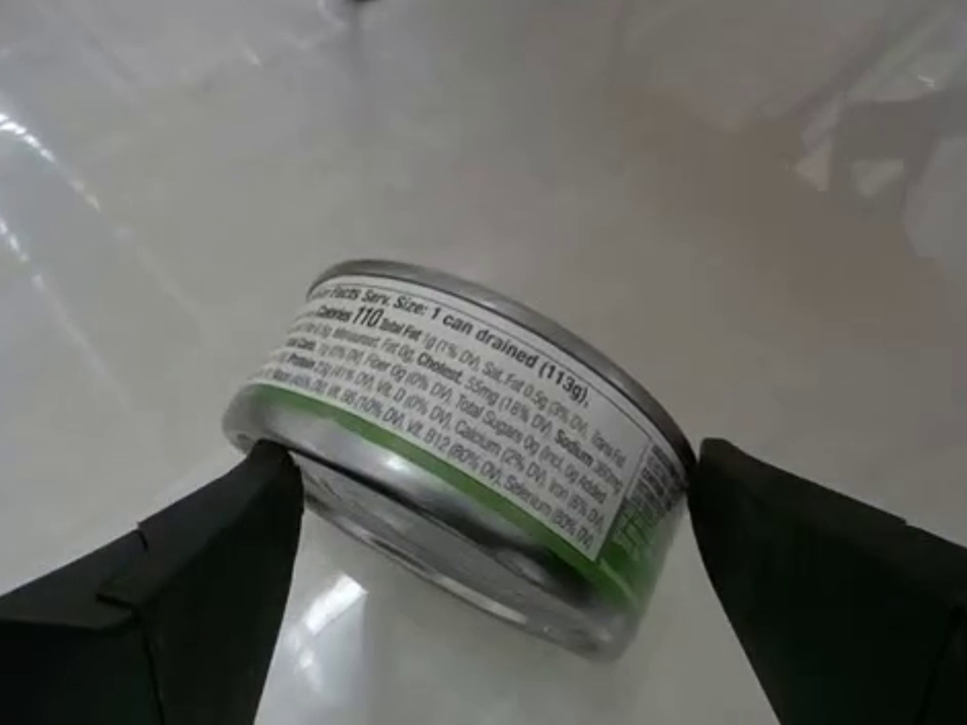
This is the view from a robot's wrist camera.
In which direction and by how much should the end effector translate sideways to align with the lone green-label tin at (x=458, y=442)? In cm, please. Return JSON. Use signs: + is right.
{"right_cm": -0.7}
